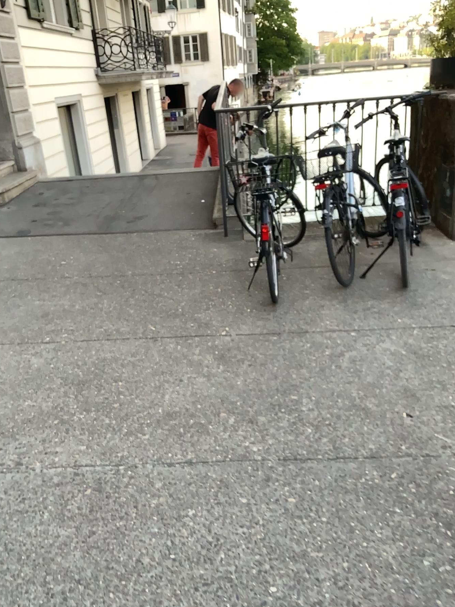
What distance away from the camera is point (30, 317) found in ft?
11.8

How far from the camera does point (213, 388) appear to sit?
2651 mm

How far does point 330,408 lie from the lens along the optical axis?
2.45 meters

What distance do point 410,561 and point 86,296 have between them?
2.80 metres

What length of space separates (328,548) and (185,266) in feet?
9.57

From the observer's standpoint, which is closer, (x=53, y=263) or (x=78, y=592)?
(x=78, y=592)

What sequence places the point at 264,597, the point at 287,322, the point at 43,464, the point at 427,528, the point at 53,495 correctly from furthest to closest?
1. the point at 287,322
2. the point at 43,464
3. the point at 53,495
4. the point at 427,528
5. the point at 264,597

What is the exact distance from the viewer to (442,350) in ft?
9.45

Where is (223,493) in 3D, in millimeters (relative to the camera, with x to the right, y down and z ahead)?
(-13, 693, 2002)

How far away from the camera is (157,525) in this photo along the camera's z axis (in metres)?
1.87

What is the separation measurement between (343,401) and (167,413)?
0.80m

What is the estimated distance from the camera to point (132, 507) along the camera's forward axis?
76.7 inches

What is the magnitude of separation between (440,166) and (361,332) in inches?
91.7

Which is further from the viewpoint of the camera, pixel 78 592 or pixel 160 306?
pixel 160 306

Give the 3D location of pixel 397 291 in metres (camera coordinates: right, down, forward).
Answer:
(1.13, -0.08, 3.66)

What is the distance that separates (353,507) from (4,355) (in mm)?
2133

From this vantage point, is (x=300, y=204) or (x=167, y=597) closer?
(x=167, y=597)

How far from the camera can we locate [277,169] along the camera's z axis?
353 centimetres

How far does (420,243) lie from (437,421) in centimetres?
250

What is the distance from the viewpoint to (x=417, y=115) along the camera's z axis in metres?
4.74

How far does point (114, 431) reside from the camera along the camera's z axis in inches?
93.4

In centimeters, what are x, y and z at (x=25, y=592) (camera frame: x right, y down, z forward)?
(-61, 87, 165)

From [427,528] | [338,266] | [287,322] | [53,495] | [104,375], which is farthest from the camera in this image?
[338,266]
